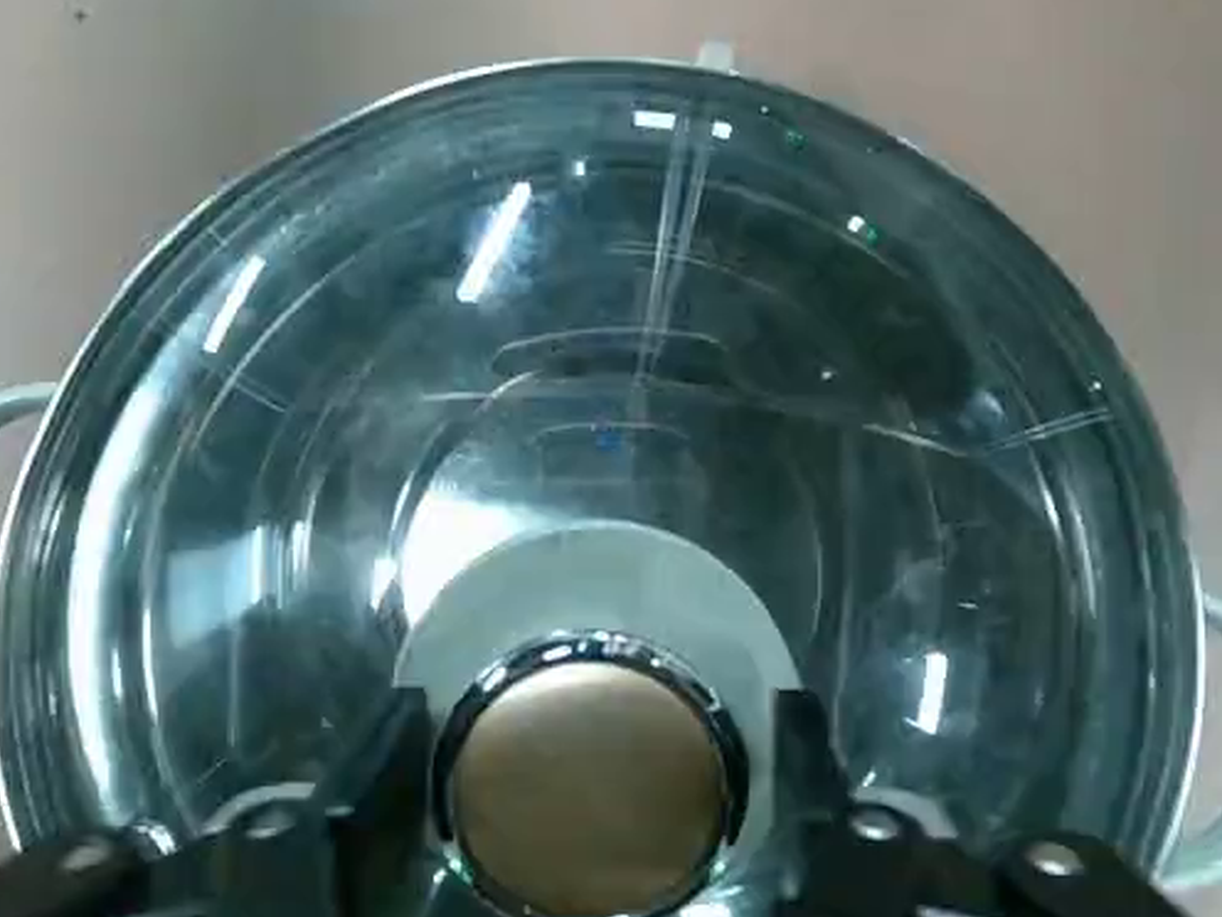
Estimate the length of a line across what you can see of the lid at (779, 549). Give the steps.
Physical size ≈ 22.4 cm
Endpoints: (66, 386), (1194, 645)
Size in pixels = √((1194 − 66)² + (645 − 386)²) = 1157 px
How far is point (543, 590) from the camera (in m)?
0.147
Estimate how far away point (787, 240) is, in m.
0.197
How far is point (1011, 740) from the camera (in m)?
0.199
